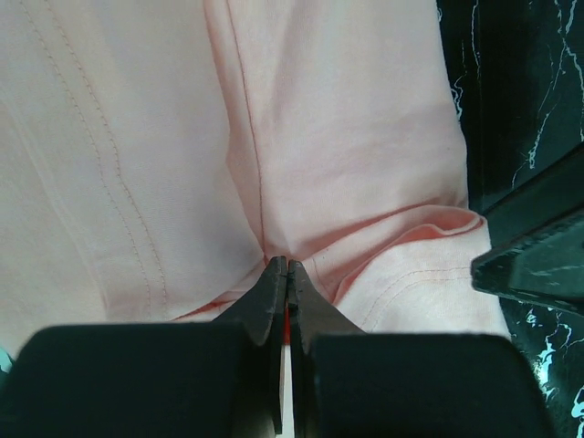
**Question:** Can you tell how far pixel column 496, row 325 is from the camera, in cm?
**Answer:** 18cm

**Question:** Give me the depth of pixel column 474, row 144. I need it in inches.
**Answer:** 7in

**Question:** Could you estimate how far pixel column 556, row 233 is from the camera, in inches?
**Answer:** 4in

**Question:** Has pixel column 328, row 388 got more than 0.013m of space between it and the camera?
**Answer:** yes

